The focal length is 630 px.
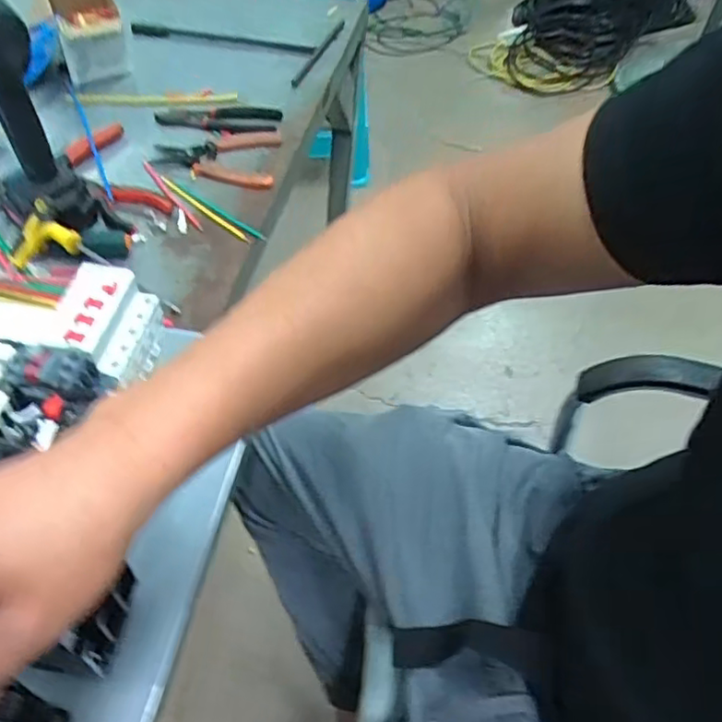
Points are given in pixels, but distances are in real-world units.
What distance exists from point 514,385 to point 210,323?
948 millimetres

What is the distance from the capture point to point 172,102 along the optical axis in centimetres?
82.9

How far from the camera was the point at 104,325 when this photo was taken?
0.458 metres

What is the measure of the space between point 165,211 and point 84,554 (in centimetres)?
52.5

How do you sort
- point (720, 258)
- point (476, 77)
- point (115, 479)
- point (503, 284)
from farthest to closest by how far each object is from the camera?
point (476, 77)
point (503, 284)
point (720, 258)
point (115, 479)

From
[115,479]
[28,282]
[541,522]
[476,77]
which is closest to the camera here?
[115,479]

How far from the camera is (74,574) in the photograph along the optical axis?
21.4 centimetres

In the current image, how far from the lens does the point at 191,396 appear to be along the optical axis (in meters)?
0.267

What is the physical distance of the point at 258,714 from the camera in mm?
924

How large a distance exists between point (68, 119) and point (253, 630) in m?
0.819

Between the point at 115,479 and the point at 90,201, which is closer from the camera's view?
the point at 115,479

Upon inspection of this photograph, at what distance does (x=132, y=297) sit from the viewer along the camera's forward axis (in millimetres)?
490

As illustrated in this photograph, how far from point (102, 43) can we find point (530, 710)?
0.920m

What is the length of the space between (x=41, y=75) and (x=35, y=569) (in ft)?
2.825

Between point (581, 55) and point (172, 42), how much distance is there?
1.946m

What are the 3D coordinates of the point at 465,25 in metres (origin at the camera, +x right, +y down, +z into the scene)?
(0.353, -1.241, 2.693)

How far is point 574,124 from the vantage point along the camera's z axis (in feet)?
1.157

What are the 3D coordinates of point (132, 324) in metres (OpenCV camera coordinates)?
(-0.184, -0.027, 0.483)

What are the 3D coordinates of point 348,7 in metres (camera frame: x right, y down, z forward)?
(-0.034, -0.512, 1.027)

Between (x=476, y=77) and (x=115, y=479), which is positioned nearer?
(x=115, y=479)

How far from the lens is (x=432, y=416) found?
641 millimetres

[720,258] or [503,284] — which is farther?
[503,284]

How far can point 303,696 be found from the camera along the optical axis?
3.137 feet
